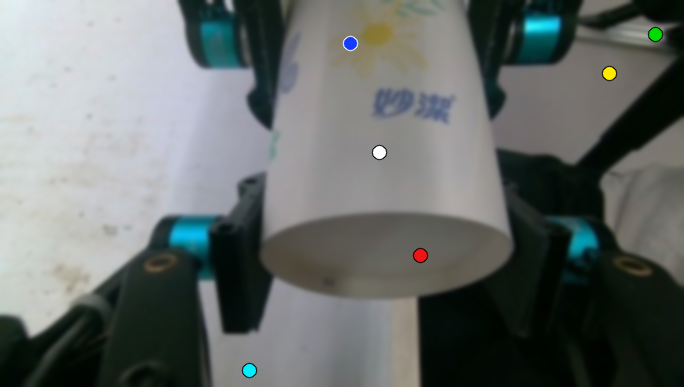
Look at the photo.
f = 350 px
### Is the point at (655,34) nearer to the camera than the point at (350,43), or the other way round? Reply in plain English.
It's the point at (350,43).

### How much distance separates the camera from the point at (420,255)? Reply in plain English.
It's 7.8cm away.

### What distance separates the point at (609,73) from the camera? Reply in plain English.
103.6cm, roughly.

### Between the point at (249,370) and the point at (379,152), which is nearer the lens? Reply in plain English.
Going with the point at (379,152).

